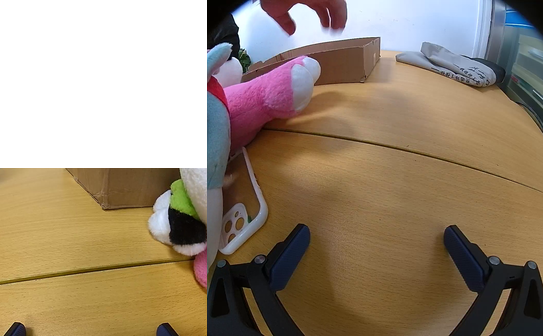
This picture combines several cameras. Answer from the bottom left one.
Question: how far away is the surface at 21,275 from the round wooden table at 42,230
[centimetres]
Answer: 6.8 centimetres

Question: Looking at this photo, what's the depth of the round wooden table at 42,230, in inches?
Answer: 7.1 inches

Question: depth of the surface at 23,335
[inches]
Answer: 3.4 inches

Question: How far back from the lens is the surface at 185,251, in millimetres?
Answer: 140 millimetres

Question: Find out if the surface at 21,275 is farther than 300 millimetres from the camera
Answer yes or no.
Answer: no

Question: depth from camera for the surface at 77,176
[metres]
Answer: 0.288 metres

